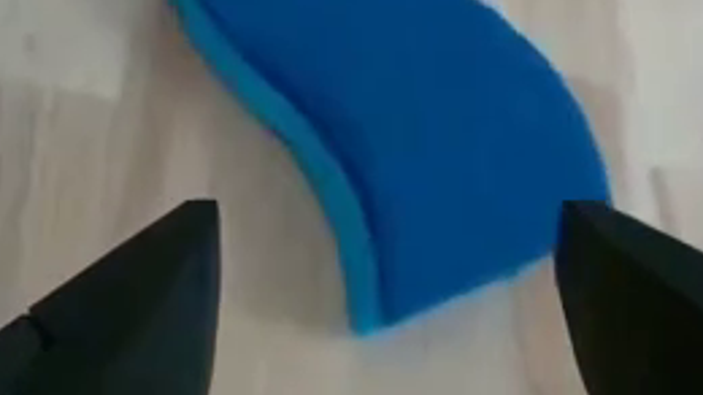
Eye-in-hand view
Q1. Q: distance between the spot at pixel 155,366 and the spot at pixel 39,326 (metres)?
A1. Roughly 0.011 m in a straight line.

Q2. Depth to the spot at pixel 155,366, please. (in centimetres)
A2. I'd estimate 7.9 cm.

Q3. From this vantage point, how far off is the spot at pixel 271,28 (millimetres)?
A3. The camera is 172 mm from the spot at pixel 271,28.

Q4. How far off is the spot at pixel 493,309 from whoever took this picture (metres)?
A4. Somewhere near 0.188 m.

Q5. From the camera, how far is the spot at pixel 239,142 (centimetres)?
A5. Approximately 17.7 cm.

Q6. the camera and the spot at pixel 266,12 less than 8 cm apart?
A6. nope

